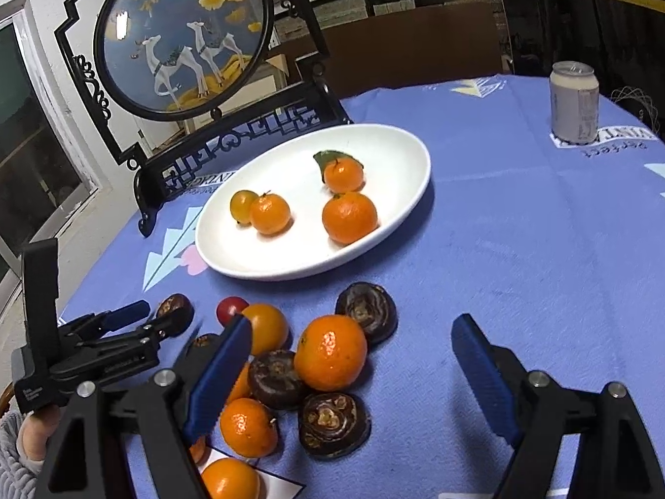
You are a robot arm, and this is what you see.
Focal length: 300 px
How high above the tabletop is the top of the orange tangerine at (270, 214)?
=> Its top is 4.2 cm up.
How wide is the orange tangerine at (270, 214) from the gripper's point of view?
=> Around 4.0 cm, I'd say.
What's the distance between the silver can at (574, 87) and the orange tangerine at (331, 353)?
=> The distance is about 34.8 cm.
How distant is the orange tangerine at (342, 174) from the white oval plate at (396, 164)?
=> I get 6.5 cm.
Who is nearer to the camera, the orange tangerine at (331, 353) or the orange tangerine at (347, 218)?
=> It's the orange tangerine at (331, 353).
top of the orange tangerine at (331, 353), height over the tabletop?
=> Its top is 4.5 cm up.
